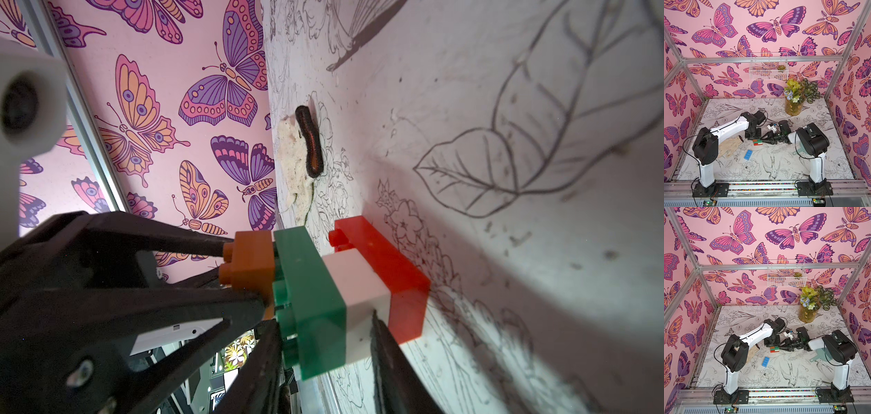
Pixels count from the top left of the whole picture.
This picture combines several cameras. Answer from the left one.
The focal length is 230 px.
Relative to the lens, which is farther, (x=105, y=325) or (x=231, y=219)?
(x=231, y=219)

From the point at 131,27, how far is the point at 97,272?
1.843 feet

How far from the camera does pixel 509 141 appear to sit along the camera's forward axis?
0.061 metres

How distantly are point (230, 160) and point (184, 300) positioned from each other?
0.584 m

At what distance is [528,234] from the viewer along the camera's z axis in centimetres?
6.0

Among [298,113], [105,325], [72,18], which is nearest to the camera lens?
[105,325]

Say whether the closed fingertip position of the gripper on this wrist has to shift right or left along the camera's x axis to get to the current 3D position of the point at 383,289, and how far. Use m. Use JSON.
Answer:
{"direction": "right", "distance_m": 0.022}

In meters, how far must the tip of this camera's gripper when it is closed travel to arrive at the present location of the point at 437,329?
0.046

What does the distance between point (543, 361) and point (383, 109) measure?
0.100m

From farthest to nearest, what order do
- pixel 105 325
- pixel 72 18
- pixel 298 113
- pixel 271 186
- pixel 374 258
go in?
pixel 271 186 → pixel 72 18 → pixel 298 113 → pixel 374 258 → pixel 105 325

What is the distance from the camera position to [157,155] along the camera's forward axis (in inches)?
22.29

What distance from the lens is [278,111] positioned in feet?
1.381

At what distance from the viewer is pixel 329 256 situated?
0.112 metres

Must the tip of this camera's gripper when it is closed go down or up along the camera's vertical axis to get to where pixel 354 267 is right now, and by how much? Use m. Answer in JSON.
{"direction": "up", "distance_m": 0.023}

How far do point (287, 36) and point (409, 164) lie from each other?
25.7 cm

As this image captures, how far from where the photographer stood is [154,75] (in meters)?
0.501

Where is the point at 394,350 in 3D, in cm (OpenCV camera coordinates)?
(2.2, 4.5, 7.6)

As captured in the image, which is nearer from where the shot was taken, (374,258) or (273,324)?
(273,324)

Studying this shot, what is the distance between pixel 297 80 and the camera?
26.1 cm

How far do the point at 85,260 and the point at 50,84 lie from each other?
71 millimetres

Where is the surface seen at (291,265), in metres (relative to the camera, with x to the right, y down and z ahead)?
(-0.016, 0.027, 0.108)

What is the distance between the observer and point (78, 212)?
0.125m

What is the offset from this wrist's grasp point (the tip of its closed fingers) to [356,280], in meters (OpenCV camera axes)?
(0.012, -0.020, 0.003)

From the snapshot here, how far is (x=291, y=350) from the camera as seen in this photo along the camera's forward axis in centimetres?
8.6

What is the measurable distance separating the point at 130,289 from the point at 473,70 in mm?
139

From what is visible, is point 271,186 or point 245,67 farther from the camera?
point 271,186

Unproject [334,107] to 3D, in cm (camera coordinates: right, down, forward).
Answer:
(0.7, -6.5, 17.1)
